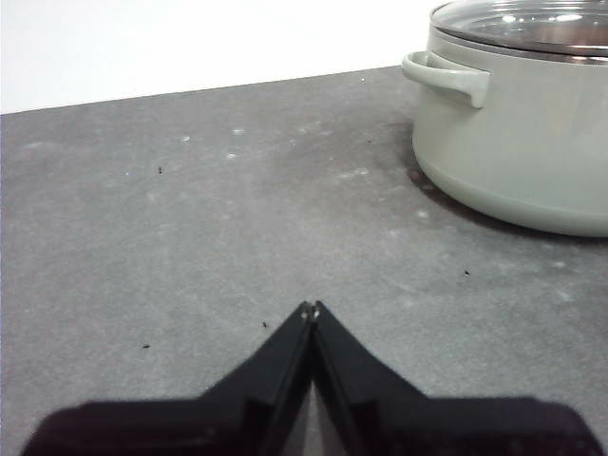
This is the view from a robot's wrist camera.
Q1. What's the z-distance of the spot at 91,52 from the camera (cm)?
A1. about 62.4 cm

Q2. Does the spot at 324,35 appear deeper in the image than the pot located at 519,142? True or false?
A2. true

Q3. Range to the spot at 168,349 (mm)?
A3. about 260 mm

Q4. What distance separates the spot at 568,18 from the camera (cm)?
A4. about 40.9 cm

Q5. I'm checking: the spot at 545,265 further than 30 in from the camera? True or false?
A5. false

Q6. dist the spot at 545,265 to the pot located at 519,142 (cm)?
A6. about 8.9 cm

